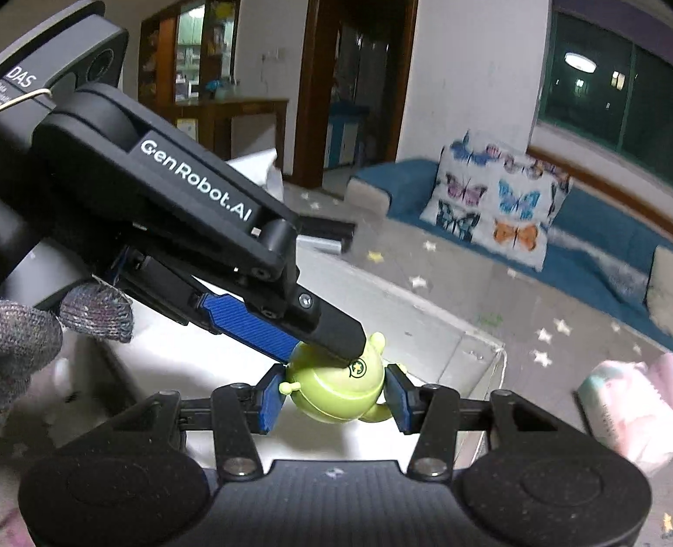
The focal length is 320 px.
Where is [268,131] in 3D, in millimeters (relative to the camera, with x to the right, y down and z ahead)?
(-561, -1183, 2478)

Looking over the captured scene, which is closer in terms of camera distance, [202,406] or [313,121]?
[202,406]

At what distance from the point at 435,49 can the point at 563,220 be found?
48.20 inches

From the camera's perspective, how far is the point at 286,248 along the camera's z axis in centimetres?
9.1

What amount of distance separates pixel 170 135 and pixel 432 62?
6.720 feet

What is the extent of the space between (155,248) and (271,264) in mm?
44

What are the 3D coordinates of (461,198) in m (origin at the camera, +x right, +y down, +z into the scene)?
(0.574, -0.352, 1.393)

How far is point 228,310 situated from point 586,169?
7.213ft

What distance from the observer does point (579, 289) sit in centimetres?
111.4

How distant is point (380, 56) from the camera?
3269 millimetres

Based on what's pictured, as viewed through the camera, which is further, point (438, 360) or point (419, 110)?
point (419, 110)

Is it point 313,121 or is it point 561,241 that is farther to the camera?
point 313,121

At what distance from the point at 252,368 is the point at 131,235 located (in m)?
0.182

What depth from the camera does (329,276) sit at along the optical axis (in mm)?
267

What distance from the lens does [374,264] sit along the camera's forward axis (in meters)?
0.419

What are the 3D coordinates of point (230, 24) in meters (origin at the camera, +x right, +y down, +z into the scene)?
(-1.045, -2.504, 2.392)

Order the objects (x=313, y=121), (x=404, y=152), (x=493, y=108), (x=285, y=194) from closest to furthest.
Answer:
(x=285, y=194) < (x=493, y=108) < (x=404, y=152) < (x=313, y=121)

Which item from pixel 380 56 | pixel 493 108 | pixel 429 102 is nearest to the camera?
pixel 493 108

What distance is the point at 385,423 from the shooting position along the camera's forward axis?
0.220 meters

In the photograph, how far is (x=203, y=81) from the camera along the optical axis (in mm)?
2782

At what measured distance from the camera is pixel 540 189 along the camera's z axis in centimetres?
123.4

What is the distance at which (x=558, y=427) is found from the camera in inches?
2.32

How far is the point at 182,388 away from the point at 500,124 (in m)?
1.940
